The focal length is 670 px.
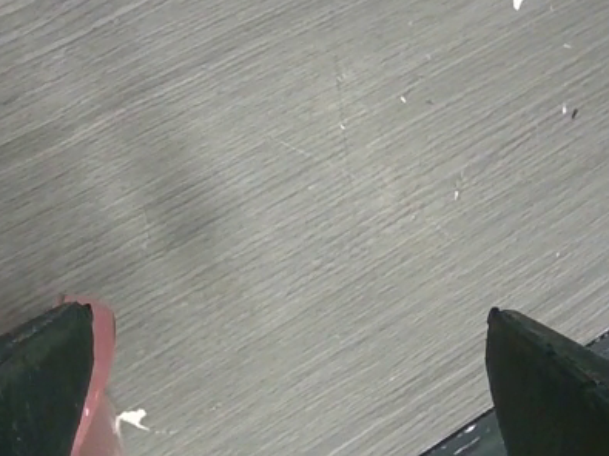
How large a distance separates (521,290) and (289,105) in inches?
6.34

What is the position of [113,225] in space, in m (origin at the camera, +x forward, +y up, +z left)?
(0.290, 0.001, 0.083)

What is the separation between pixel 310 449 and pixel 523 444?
22.0cm

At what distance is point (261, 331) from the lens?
1.036 feet

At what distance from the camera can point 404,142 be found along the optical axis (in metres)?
0.328

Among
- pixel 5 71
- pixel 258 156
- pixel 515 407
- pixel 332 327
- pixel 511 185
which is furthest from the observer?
pixel 511 185

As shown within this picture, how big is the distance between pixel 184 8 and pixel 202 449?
0.201 m

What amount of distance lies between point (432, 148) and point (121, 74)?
15.2 cm

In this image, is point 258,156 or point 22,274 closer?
point 22,274

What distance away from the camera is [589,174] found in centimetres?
36.4

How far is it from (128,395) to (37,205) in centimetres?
9.3

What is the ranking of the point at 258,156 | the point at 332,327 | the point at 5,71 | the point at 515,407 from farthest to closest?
the point at 332,327, the point at 258,156, the point at 5,71, the point at 515,407

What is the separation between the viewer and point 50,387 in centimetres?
12.3

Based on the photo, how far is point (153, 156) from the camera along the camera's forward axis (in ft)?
0.958

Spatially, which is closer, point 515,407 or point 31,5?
point 515,407

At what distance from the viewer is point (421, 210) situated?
13.19 inches

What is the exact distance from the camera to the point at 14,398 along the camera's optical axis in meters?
0.107

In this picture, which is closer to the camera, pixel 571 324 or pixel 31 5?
pixel 31 5

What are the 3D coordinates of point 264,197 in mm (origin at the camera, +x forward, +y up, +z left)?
(309, 14, 19)

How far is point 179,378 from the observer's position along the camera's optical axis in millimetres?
306

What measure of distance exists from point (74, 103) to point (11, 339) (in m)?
0.184

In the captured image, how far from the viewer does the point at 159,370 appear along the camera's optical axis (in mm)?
303

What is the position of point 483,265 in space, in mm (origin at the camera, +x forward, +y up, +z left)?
(349, -20, -93)
